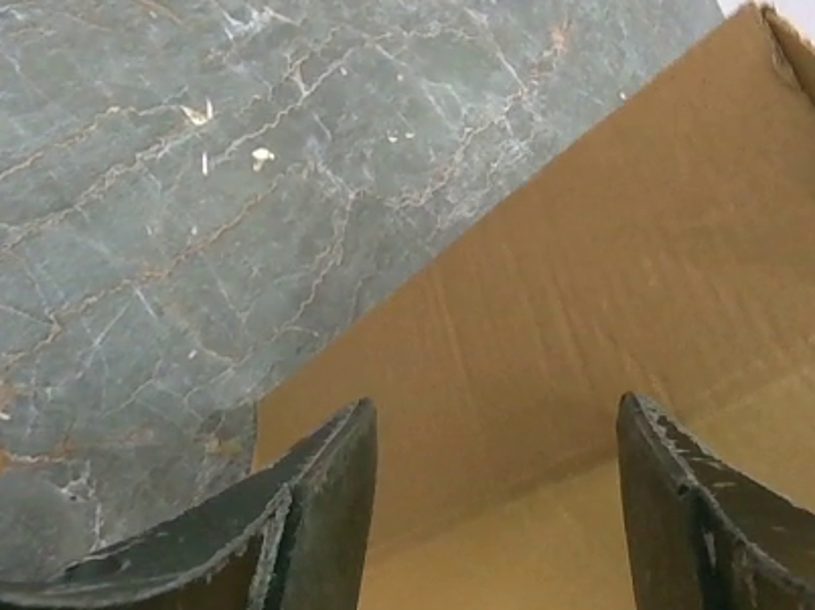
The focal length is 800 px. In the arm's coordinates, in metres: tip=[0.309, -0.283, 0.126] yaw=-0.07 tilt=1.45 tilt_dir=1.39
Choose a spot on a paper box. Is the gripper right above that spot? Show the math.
Paper box: at (730, 256)
Spot straight below the gripper: (230, 538)
Gap right in the image ≈ 0.014 m
Gap up in the image ≈ 0.019 m
Image right, in the arm's axes = (cos(yaw), sin(yaw)) = (cos(-0.07), sin(-0.07)) = (0.998, -0.070)
Image up, in the arm's axes = (-sin(yaw), cos(yaw)) = (0.070, 0.998)
Move = gap right * image right + gap up * image up = 0.014 * (0.998, -0.070) + 0.019 * (0.070, 0.998) = (0.015, 0.018) m
Target = tip + move = (0.309, -0.283) + (0.015, 0.018) = (0.324, -0.265) m
Distance to move = sqrt(0.015^2 + 0.018^2) = 0.023 m
Lined up (within 0.02 m)? 0.023 >= 0.02, so no
